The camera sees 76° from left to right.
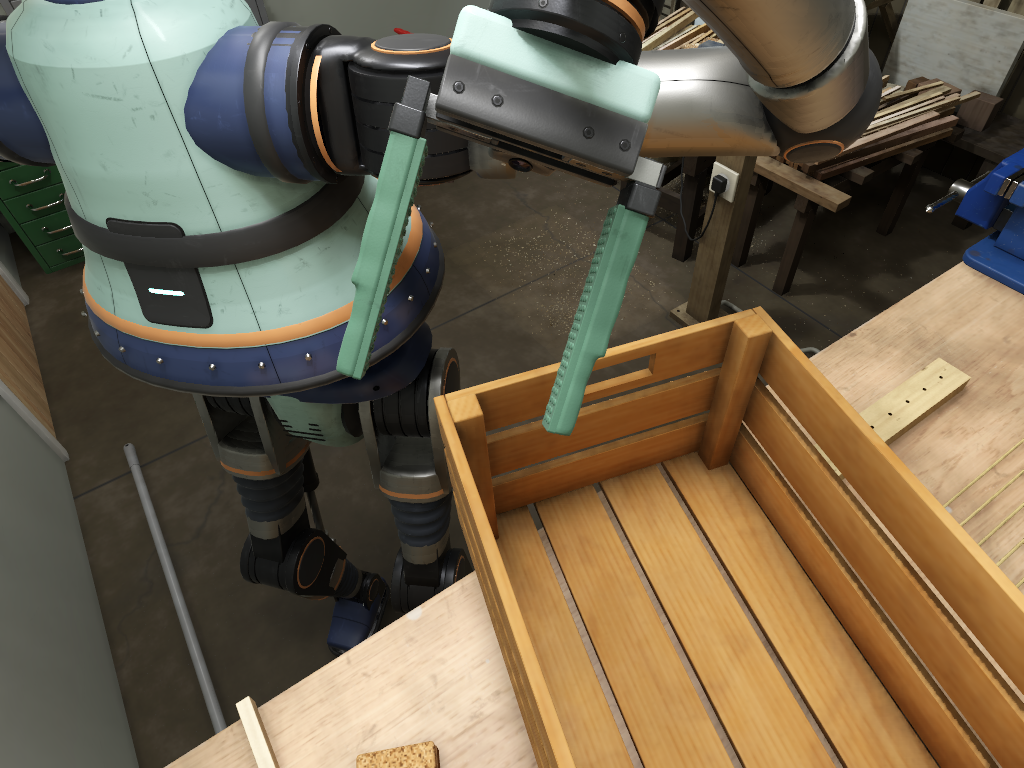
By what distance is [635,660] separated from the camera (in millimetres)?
573

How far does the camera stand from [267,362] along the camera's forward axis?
2.047ft

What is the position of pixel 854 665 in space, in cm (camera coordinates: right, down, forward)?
(29.3, 24.1, 56.1)

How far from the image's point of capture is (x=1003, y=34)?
84.75 inches

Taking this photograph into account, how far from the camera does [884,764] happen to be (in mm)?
511

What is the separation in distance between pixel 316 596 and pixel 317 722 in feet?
2.26

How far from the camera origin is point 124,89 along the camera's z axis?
1.554 feet

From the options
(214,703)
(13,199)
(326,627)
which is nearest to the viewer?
(214,703)

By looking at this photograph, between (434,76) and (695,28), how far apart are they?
2.51 m

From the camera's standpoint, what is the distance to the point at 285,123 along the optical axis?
0.48 m

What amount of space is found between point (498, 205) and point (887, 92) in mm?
1394

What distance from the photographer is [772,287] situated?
223.7cm

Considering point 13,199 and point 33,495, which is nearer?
point 33,495

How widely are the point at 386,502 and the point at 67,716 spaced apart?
30.80 inches

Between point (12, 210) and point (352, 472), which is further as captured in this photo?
point (12, 210)

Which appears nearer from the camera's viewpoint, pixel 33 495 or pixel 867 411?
pixel 867 411

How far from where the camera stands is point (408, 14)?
10.039ft

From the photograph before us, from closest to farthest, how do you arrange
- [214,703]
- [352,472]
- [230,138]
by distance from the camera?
[230,138] < [214,703] < [352,472]

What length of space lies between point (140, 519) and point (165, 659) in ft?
1.37

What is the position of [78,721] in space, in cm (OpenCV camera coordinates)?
(-79.3, 61.7, 120.0)

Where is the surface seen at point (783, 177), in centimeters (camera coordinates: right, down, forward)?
(80.6, -61.3, 194.7)

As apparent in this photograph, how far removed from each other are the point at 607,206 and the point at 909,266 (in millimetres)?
1095

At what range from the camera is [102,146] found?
50.6cm
